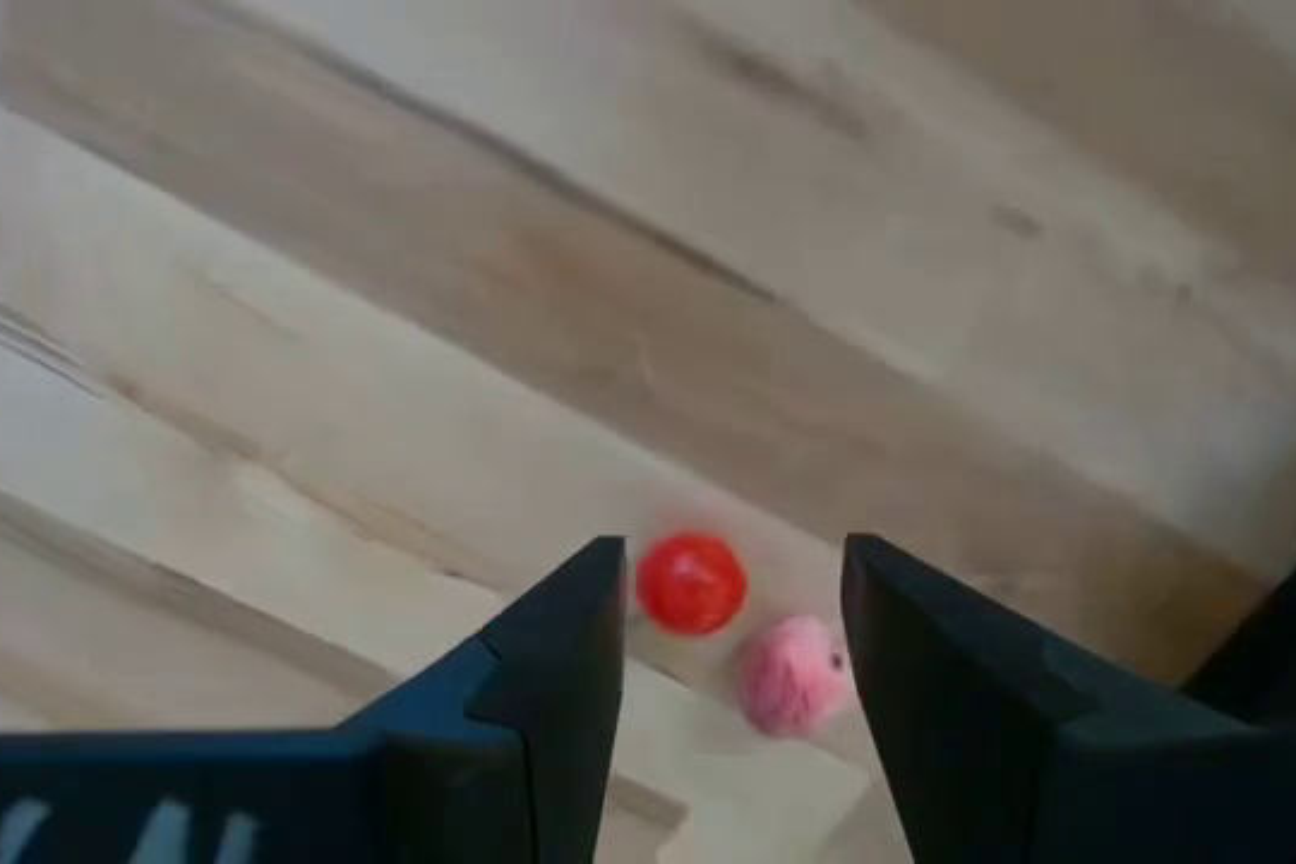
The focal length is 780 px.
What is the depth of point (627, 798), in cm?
21.6
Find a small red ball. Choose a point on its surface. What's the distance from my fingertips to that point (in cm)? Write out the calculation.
Where the fingertips would meet: at (745, 567), depth ~ 10.9 cm
Small red ball: at (692, 584), depth ~ 18.1 cm
Forward = object depth - fingertip depth = 18.1 - 10.9 = 7.2 cm
Right of the fingertips ~ -0.5 cm
Down from the fingertips ~ 1.6 cm
Total distance = sqrt(forward**2 + right**2 + down**2) = sqrt(7.2**2 + (-0.5)**2 + 1.6**2) = 7.4 cm
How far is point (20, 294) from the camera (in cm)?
17.0
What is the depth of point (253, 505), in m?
0.187
